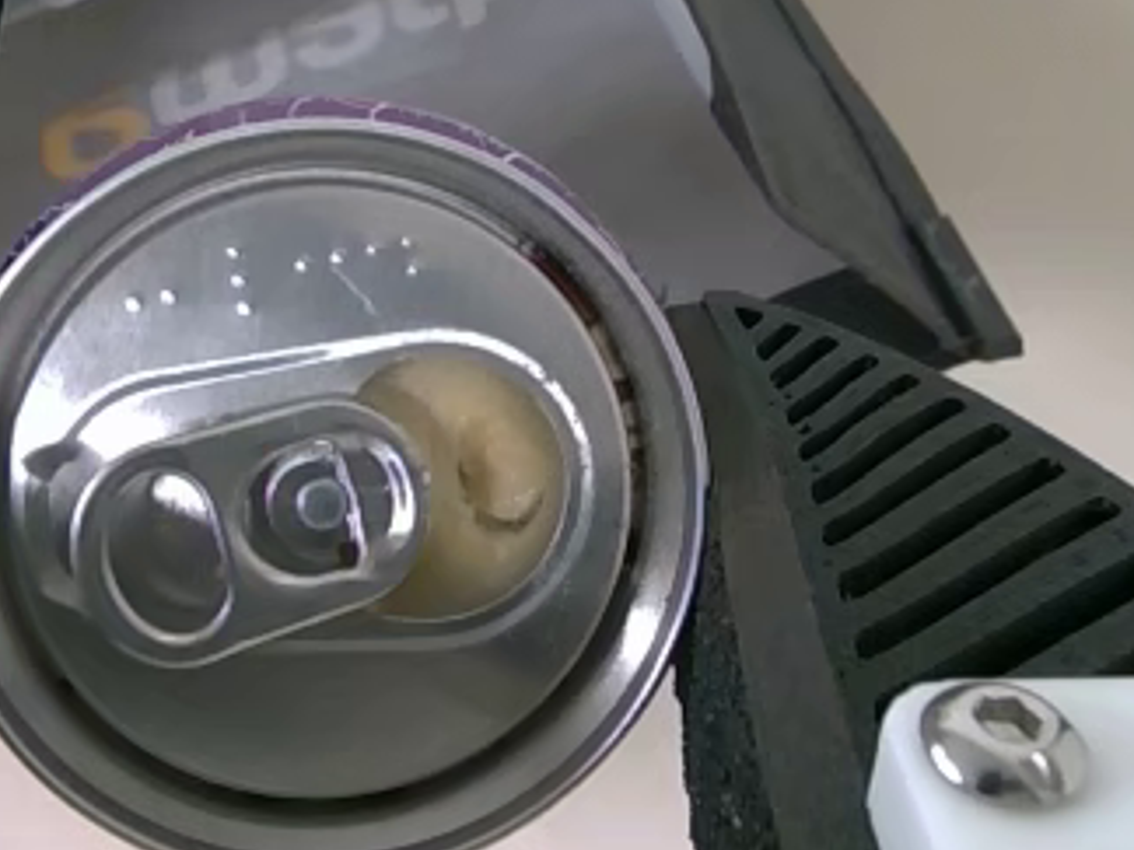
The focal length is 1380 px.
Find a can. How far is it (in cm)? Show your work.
Pixel: (316, 456)
Edges: (29, 765), (600, 233)
Span in pixels = √((600 - 29)² + (765 - 233)²) = 780 px
Actual span ≈ 5.4 cm
Depth = focal length × actual span / span in pixels = 1380 × 5.4 / 780 = 9.6 cm
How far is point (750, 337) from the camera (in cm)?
10.9
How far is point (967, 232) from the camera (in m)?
0.41
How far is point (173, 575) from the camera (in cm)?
9.4
